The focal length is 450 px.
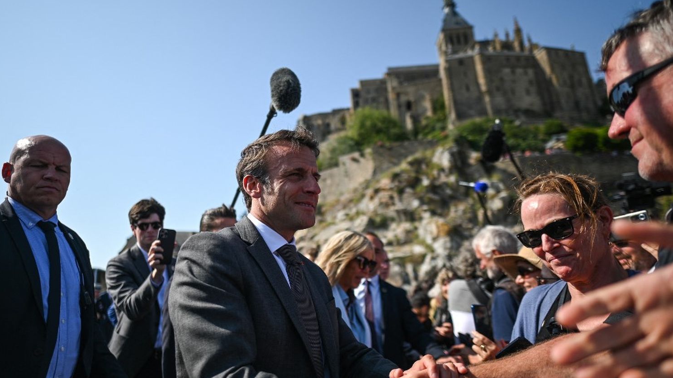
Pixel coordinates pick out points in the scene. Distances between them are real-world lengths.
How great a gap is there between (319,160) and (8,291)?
221ft

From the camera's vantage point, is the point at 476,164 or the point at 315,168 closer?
the point at 315,168

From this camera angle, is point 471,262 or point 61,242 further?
point 471,262

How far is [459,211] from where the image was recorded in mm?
39341

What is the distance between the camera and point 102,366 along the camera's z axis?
335 centimetres

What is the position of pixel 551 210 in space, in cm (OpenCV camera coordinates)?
(136, 14, 286)

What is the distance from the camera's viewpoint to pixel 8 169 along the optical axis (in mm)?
3350

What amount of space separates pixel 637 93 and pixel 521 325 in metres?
2.06

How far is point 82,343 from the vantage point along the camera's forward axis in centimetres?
324

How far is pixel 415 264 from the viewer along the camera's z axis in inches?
1331

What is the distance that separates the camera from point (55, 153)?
346 centimetres

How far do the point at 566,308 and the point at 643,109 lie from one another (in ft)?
2.98

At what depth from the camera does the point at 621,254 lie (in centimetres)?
432

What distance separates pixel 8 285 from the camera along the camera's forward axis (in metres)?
2.75

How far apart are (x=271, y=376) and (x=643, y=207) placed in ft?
17.5

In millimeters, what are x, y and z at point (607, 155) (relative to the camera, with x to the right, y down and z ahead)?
(27342, -3355, 45473)

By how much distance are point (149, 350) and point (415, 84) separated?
73664mm

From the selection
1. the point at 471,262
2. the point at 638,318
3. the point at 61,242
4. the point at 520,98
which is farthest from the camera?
the point at 520,98

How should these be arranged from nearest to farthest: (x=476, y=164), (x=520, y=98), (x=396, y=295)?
(x=396, y=295), (x=476, y=164), (x=520, y=98)

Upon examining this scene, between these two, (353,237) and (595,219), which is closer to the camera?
(595,219)

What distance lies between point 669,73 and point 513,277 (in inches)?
145

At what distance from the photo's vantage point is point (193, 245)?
7.81 ft

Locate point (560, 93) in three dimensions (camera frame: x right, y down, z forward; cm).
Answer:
(3426, -1456, 6896)
